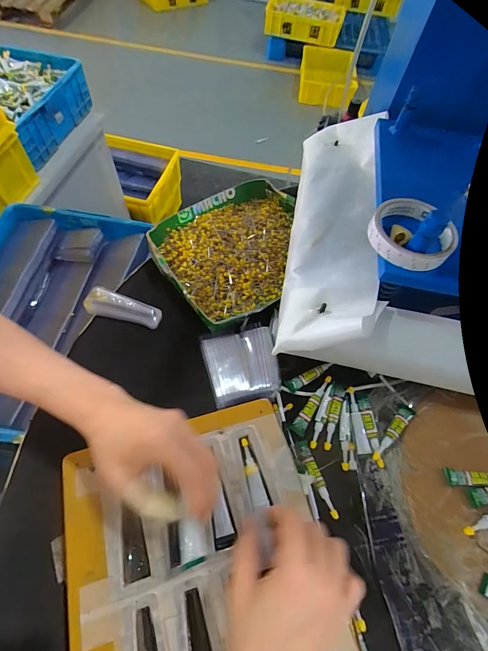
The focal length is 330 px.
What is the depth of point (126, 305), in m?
0.442
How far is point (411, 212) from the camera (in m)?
0.346
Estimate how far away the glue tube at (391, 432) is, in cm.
40.5
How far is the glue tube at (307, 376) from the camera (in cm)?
43.4
